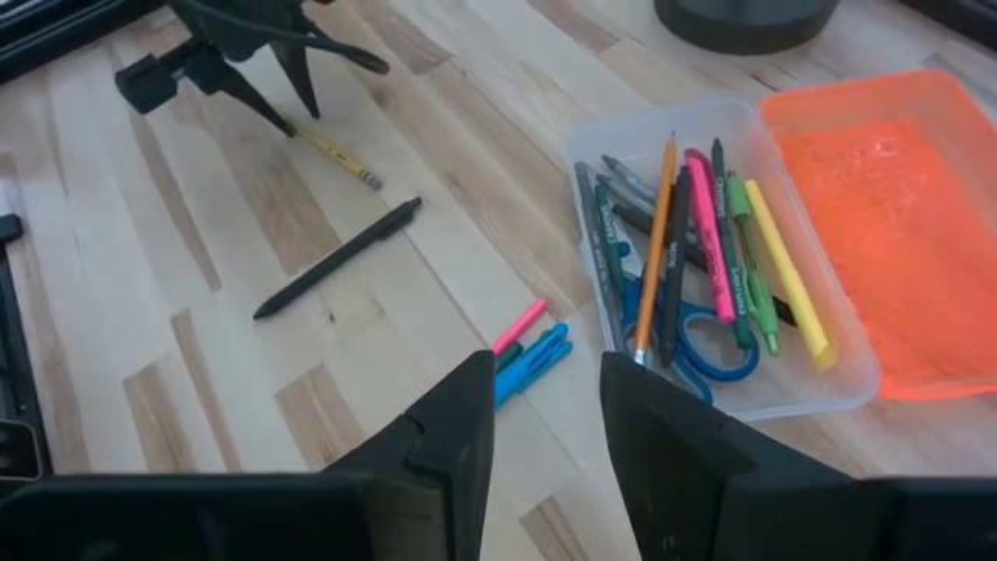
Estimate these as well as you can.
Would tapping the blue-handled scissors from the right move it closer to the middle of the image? yes
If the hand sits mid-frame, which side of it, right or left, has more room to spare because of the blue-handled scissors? left
